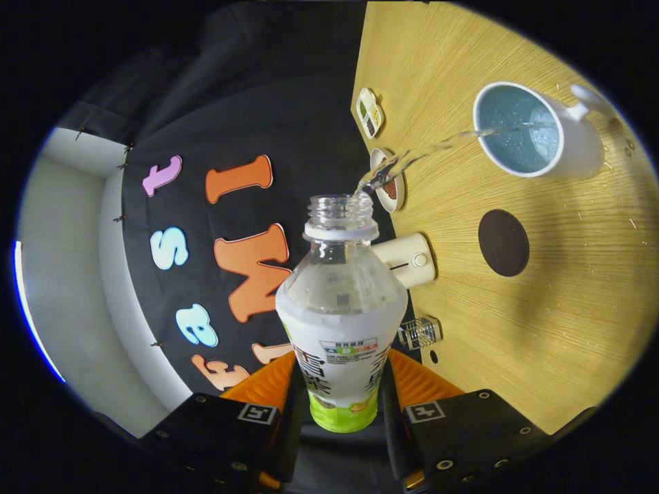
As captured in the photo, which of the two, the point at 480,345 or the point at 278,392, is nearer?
the point at 278,392

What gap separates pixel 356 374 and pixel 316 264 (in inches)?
2.55

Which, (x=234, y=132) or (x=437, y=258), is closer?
(x=437, y=258)

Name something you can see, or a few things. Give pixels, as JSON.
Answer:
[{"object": "white cup", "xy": [526, 134]}]

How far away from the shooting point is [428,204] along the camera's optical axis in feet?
1.382

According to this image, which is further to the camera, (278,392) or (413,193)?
(413,193)

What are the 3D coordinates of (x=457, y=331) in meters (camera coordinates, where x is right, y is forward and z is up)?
(0.268, 0.388, -0.202)

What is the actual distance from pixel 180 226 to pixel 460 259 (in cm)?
100.3

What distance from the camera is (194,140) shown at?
0.812 metres

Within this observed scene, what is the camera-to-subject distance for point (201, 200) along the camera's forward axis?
2.636 ft

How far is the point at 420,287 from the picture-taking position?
556 millimetres

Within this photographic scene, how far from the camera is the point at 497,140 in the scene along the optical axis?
4.97 inches

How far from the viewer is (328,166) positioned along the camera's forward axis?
756 mm

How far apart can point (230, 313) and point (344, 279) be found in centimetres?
86.1

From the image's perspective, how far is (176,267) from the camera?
822 millimetres

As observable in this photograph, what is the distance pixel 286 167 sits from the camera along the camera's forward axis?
2.524 feet

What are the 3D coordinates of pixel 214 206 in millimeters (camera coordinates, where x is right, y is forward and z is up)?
(-455, 796, 188)

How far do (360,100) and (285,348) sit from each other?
1.003m
